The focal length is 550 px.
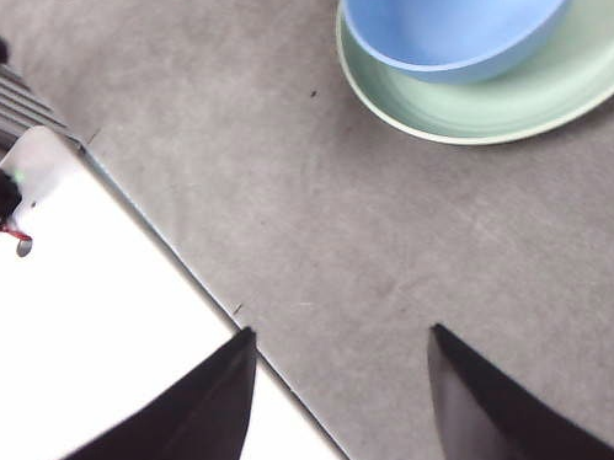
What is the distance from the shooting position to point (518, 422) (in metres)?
0.081

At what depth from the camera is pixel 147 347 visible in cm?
39.6

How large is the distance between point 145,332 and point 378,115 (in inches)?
8.69

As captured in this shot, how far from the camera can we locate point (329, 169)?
1.207 ft

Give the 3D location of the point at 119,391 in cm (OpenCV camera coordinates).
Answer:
(-12.8, 11.1, 39.6)

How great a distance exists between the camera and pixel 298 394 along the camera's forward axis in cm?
33.4

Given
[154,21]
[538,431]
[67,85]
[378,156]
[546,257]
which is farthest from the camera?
[67,85]

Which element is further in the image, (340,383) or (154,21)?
(154,21)

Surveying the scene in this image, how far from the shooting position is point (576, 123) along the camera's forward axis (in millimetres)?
299

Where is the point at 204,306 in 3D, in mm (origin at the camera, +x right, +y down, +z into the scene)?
(-69, 52, 384)

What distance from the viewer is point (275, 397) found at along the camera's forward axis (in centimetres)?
34.1

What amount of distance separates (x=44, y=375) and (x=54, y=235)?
0.112m

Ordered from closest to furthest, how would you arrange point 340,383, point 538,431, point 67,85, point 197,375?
point 538,431 < point 197,375 < point 340,383 < point 67,85

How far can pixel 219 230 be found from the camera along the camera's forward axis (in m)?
0.396

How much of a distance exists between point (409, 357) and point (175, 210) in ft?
0.685

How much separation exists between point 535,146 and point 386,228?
0.320 feet

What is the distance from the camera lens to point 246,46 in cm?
43.3

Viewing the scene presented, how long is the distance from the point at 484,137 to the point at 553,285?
8.9cm

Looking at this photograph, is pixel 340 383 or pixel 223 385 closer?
pixel 223 385

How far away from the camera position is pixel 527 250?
0.294 m

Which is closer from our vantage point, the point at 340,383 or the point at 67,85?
the point at 340,383

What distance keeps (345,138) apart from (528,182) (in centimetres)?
12.3

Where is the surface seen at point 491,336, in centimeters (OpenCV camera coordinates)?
(9.8, 5.6, 29.1)
